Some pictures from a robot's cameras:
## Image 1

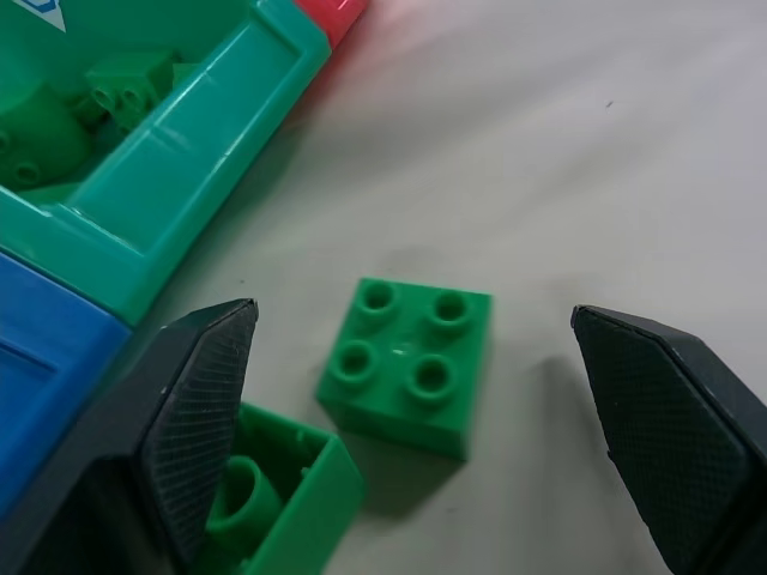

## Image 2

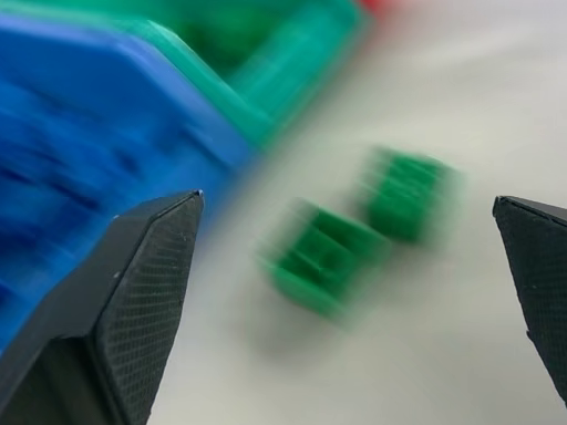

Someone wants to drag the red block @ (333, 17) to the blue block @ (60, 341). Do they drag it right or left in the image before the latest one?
Left.

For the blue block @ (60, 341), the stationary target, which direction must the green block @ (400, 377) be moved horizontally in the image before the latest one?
Left.

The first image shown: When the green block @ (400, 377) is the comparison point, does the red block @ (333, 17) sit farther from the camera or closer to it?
Farther.

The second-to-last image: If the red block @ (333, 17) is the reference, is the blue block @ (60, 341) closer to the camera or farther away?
Closer.

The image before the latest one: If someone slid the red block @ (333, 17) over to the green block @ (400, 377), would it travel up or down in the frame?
Down.

